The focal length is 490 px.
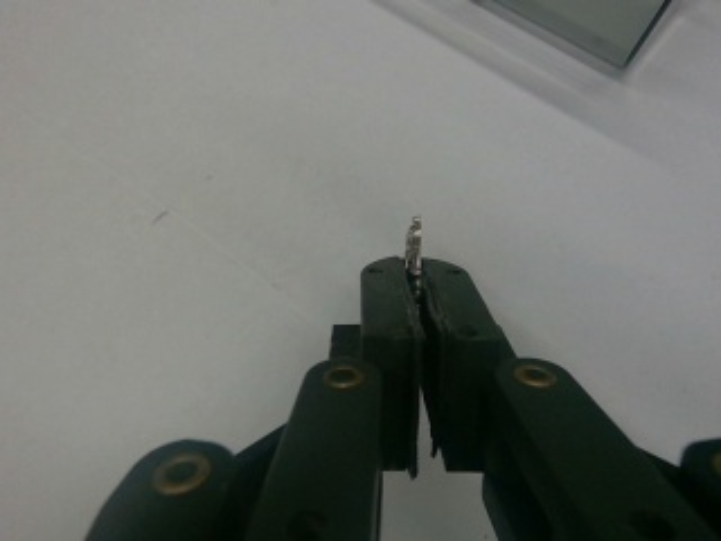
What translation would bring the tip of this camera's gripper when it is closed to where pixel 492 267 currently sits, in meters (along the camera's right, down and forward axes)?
(0.028, -0.007, 0.030)

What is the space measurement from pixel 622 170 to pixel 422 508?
0.393 ft

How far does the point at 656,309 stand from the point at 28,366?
0.568 feet

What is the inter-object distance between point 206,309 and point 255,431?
1.43 inches

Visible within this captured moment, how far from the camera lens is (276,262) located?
14.3cm

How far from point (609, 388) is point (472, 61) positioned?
11.8 cm

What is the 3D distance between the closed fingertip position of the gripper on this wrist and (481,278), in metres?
0.038

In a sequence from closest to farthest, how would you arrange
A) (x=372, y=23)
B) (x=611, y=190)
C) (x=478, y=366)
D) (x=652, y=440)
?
1. (x=478, y=366)
2. (x=652, y=440)
3. (x=611, y=190)
4. (x=372, y=23)

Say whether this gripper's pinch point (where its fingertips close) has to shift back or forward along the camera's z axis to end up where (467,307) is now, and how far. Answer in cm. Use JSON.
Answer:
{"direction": "back", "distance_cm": 2.8}

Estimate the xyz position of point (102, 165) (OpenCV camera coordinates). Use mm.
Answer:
(-82, -33, 156)

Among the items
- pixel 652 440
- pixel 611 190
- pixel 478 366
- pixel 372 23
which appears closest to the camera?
pixel 478 366

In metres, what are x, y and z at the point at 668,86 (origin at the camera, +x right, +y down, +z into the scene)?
(0.108, -0.065, 0.170)

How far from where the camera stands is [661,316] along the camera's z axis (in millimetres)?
136

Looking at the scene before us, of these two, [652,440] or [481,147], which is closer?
[652,440]

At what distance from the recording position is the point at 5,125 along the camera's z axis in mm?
163

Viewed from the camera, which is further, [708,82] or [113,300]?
[708,82]

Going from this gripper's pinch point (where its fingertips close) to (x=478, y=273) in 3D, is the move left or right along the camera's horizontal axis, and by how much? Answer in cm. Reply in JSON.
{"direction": "right", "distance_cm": 2.4}

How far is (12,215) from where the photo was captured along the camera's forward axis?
149mm

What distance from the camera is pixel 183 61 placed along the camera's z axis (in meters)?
0.174

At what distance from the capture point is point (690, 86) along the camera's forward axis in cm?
17.0

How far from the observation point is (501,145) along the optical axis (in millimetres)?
159

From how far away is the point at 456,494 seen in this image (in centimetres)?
11.8

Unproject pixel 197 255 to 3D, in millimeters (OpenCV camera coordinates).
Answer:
(-48, -4, 144)

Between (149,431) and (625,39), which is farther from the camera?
(625,39)

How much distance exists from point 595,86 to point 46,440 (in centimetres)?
19.9

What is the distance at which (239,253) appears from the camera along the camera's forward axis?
5.66 inches

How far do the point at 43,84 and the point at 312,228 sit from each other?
0.111 meters
